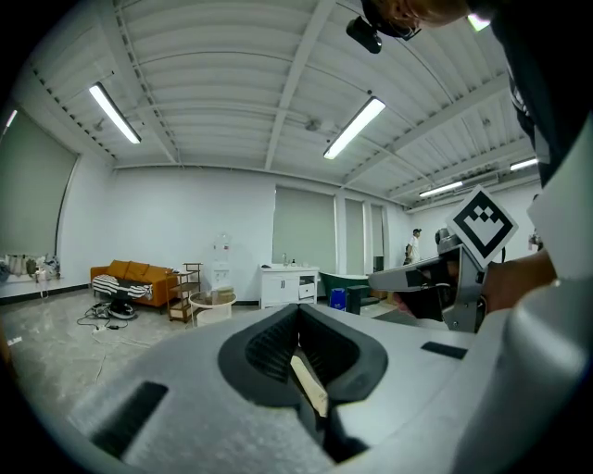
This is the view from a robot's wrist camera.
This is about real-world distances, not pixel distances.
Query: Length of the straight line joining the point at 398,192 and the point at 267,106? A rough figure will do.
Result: The straight-line distance between the point at 398,192 and the point at 267,106 is 4.0 meters.
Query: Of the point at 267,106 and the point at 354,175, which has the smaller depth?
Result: Weighing the point at 267,106 against the point at 354,175 for camera distance, the nearer is the point at 267,106.
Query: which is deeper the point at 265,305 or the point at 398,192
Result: Of the pair the point at 265,305 and the point at 398,192, the one farther out is the point at 398,192.
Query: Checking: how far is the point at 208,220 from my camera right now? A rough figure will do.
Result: The z-distance from the camera to the point at 208,220 is 2.5 meters.
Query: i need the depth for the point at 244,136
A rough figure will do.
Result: The point at 244,136 appears at a camera distance of 2.0 meters.
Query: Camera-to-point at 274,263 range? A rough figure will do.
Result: Judging by eye, the point at 274,263 is 2.9 meters from the camera.
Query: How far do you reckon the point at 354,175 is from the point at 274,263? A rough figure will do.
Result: A straight line from the point at 354,175 to the point at 274,263 would be 2.7 meters long.
